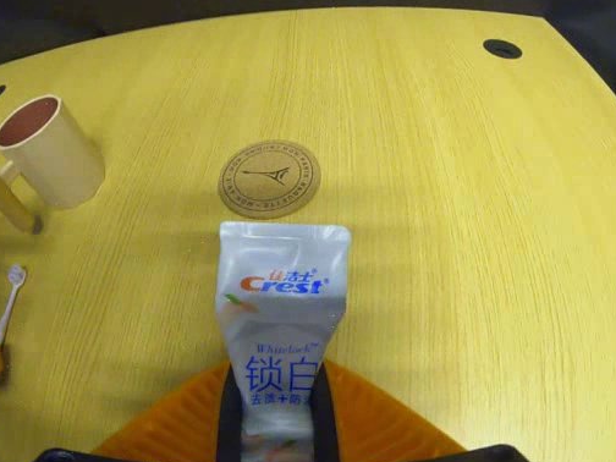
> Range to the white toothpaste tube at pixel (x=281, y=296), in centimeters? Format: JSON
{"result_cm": 10.2}
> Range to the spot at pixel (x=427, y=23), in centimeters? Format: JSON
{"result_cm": 50.3}
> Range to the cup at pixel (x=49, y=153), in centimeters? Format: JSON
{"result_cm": 29.0}
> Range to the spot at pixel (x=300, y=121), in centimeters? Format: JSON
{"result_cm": 40.2}
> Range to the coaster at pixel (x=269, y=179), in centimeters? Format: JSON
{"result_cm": 35.6}
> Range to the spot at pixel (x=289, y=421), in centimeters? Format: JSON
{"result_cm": 11.8}
